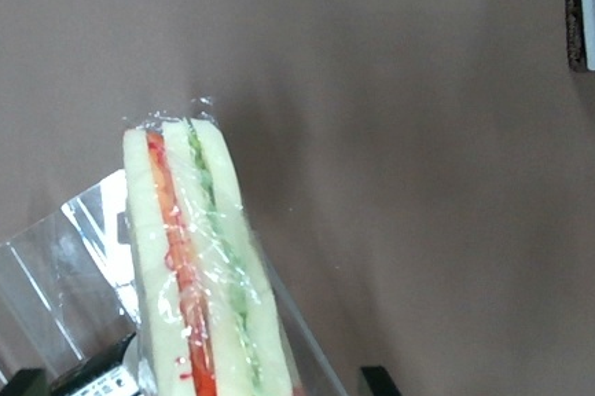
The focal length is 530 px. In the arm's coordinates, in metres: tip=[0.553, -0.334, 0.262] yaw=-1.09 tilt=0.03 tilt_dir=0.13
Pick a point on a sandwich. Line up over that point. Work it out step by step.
Sandwich: at (197, 286)
Going straight down, the gripper lands at: (212, 333)
Error right in the image ≈ -0.006 m
Error up in the image ≈ 0.012 m
Image right, in the arm's axes = (cos(yaw), sin(yaw)) = (cos(-1.09), sin(-1.09)) = (0.462, -0.887)
Image up, in the arm's axes = (-sin(yaw), cos(yaw)) = (0.887, 0.462)
Move = error right × image right + error up × image up = -0.006 × (0.462, -0.887) + 0.012 × (0.887, 0.462) = (0.008, 0.011) m
Target = tip + move = (0.553, -0.334) + (0.008, 0.011) = (0.561, -0.323) m
Distance to move = √(0.008² + 0.011²) = 0.014 m
Lined up to begin with (within 0.02 m)? 0.014 < 0.02, so yes
